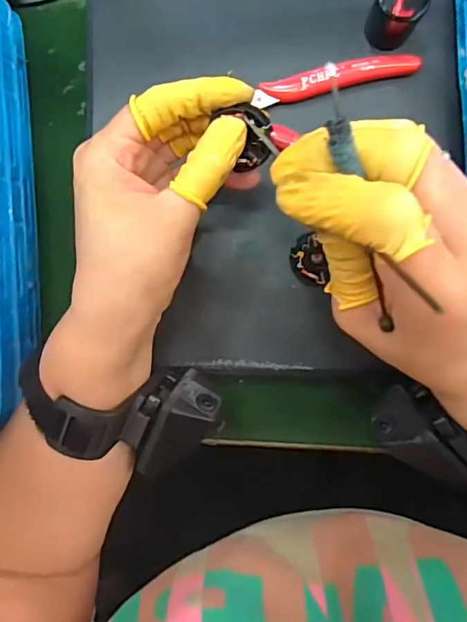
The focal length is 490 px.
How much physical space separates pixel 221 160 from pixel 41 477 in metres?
0.202

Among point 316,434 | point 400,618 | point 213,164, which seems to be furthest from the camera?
point 316,434

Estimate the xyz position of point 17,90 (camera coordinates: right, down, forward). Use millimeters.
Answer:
(-141, -143, 297)

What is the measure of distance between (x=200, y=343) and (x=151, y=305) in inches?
3.32

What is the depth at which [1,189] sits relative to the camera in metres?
0.275

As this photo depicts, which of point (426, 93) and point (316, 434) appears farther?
point (316, 434)

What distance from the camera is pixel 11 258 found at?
28.9 cm

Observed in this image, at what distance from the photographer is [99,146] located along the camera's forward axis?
0.209 m

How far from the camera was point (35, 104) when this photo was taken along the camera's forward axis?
0.318m

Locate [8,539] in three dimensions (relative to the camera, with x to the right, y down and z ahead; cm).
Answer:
(-13.1, 13.1, 30.0)

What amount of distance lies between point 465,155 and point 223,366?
187mm

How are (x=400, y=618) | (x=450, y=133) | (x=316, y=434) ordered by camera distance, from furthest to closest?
(x=316, y=434) > (x=450, y=133) > (x=400, y=618)

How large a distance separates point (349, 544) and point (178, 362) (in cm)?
14.1

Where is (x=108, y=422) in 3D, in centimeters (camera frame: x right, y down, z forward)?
(-6.5, 5.6, 26.1)

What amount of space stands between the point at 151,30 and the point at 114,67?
0.114 ft

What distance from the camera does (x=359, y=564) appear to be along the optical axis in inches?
11.32

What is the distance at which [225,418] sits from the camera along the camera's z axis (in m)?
0.333

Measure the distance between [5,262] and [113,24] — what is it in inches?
6.59

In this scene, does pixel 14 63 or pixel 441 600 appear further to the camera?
pixel 14 63

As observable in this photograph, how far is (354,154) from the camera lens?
153 millimetres

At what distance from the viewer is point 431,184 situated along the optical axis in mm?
151

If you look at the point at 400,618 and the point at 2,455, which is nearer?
the point at 400,618

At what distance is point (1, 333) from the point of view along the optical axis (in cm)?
28.0
